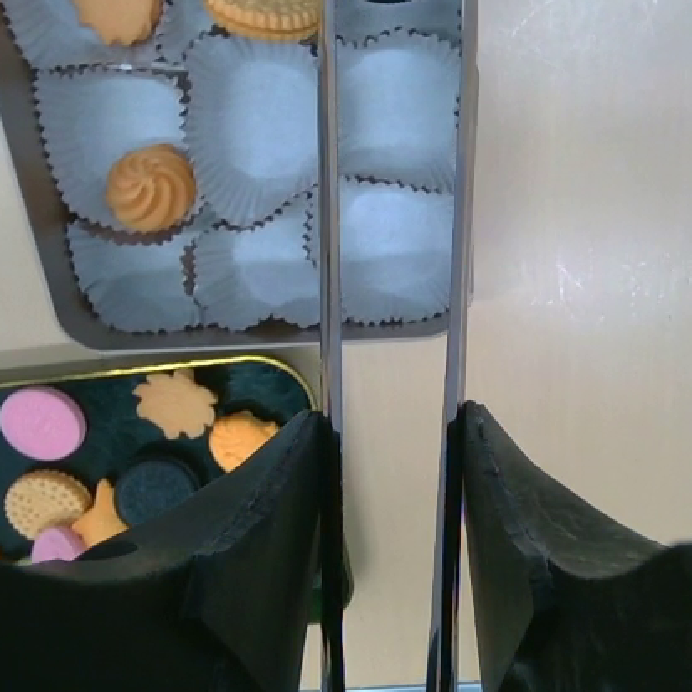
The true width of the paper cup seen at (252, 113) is 6 centimetres.
